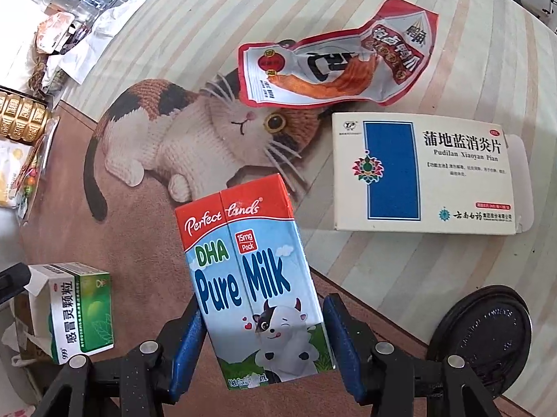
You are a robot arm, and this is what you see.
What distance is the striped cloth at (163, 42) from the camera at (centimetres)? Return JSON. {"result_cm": 21.5}
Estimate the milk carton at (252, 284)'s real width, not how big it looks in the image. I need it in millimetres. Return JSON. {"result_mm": 40}
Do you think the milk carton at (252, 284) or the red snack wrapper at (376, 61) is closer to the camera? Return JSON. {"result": "milk carton"}
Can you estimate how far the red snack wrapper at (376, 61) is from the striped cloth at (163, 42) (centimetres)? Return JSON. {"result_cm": 23.1}
